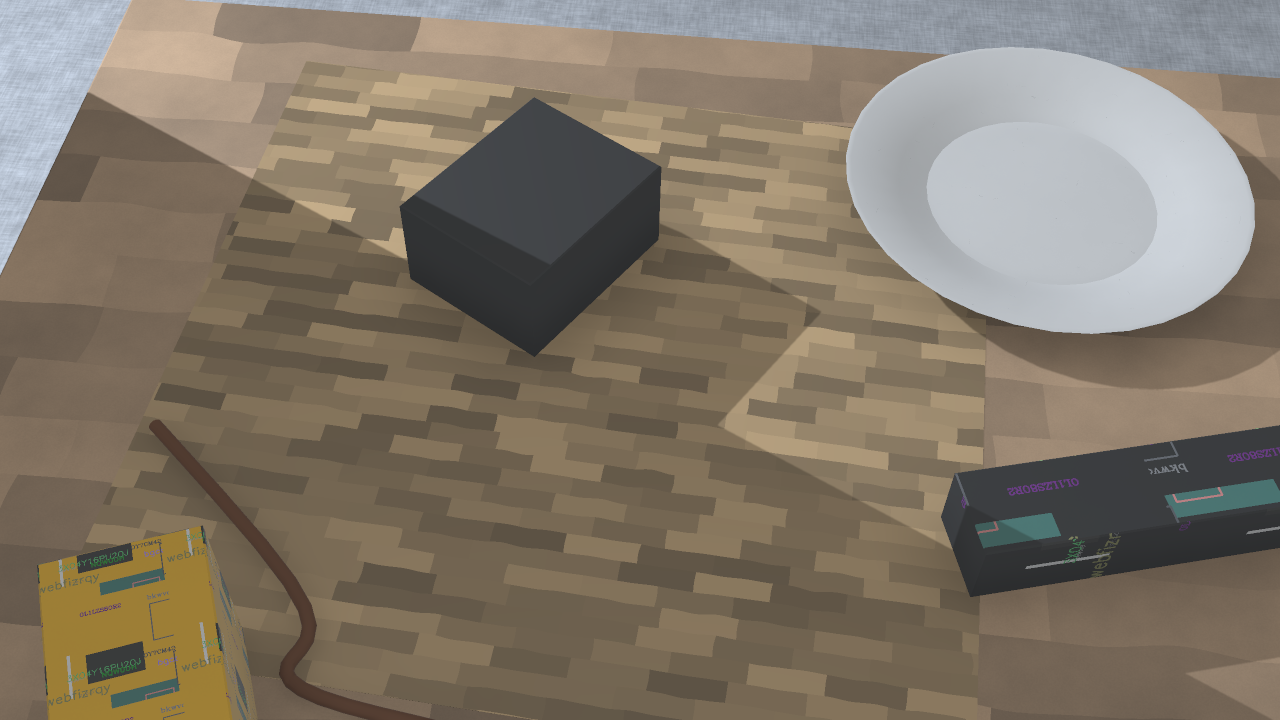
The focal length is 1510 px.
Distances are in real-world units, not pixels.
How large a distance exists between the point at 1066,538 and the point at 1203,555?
0.09m

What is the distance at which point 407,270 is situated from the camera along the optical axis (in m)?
0.84

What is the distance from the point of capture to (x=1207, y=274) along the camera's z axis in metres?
0.83

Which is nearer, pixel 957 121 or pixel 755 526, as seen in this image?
pixel 755 526

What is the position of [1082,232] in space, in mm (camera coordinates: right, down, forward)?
(254, -73, 864)

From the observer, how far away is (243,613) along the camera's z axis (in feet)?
2.31

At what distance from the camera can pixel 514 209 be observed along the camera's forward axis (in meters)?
0.79

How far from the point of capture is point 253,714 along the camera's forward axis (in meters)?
0.66

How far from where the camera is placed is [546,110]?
2.756 ft

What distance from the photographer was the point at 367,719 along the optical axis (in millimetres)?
670

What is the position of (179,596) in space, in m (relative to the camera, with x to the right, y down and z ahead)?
(-0.186, 0.095, 0.608)

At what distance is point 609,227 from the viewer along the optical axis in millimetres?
800

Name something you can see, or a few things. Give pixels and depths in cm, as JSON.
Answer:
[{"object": "box", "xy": [532, 224], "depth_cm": 78.5}]

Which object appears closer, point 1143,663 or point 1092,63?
point 1143,663

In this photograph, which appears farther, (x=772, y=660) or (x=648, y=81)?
(x=648, y=81)

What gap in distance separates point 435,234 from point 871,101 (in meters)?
0.29

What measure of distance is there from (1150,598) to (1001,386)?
0.451ft

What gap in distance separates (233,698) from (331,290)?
29.3 centimetres
